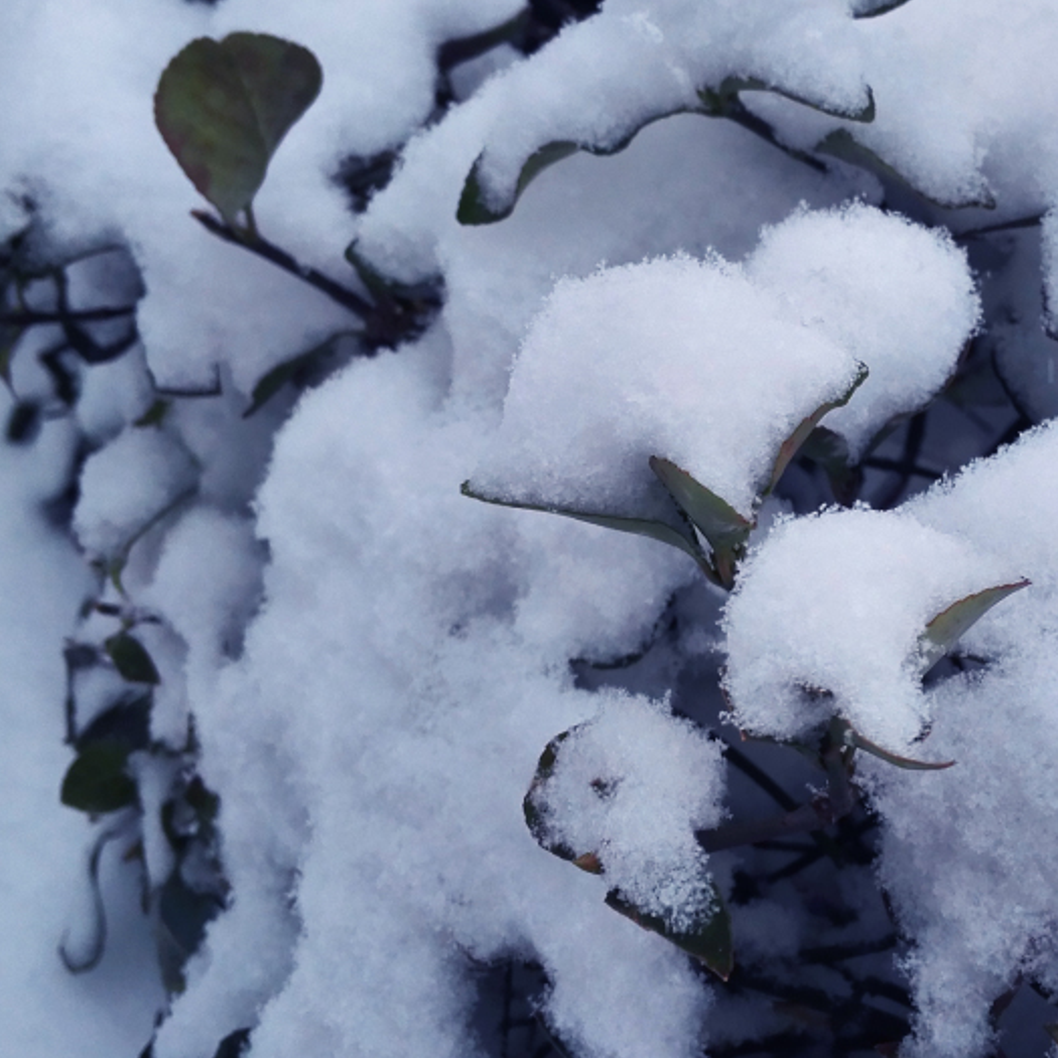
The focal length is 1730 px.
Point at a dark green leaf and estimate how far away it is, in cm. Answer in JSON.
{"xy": [603, 522], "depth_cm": 28.0}
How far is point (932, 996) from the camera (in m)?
0.295
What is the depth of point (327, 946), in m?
0.348
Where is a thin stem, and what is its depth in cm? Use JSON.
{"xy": [293, 267], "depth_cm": 38.6}
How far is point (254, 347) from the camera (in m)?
0.394
